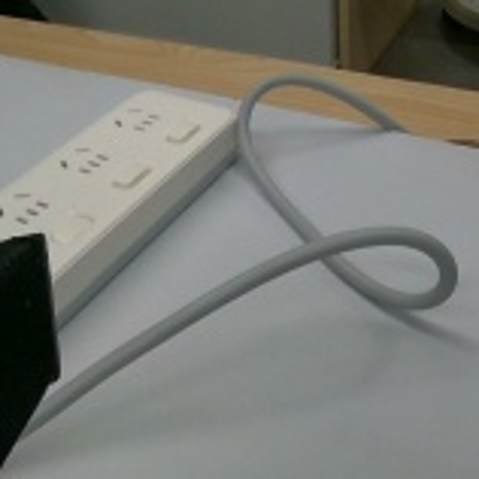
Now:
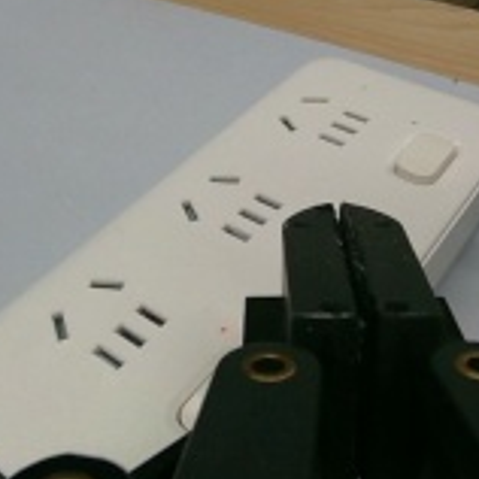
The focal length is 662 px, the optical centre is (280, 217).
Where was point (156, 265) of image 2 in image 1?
[46, 186]
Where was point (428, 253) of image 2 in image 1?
[170, 173]
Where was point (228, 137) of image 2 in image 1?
[87, 132]
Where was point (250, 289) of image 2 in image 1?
[88, 190]
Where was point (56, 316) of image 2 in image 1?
out of view
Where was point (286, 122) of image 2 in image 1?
[118, 122]
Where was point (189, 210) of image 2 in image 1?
[63, 164]
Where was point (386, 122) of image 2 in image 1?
[168, 118]
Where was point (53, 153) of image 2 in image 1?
out of view
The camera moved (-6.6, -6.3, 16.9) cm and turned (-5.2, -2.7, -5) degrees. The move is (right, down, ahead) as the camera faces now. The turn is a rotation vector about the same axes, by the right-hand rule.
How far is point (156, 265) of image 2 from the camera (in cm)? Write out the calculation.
Match in image 1: (46, 186)
Lens distortion: small
Without the rotation = (46, 186) rotated by (5.2, 2.7, 5) degrees = (85, 107)
Disparity in y = 107 − 265 = -158 px
Pixels from centre = 107 − 217 = -110 px
Depth = (focal length × move down − pixels from centre × move ahead) / disparity = (662 × (-6.3) − (-110) × 16.9) / (-158) = (-4170.6 − (-1859)) / (-158) = -2311.6 / (-158) = 14.6 cm
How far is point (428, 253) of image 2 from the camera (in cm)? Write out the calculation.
Match in image 1: (170, 173)
Lens distortion: small
Without the rotation = (170, 173) rotated by (5.2, 2.7, 5) degrees = (208, 105)
Disparity in x = 208 − 428 = -220 px
Pixels from centre = 208 − 280 = -72 px
Depth = (focal length × move right − pixels from centre × move ahead) / disparity = (662 × (-6.6) − (-72) × 16.9) / (-220) = (-4369.2 − (-1216.8)) / (-220) = -3152.4 / (-220) = 14.3 cm
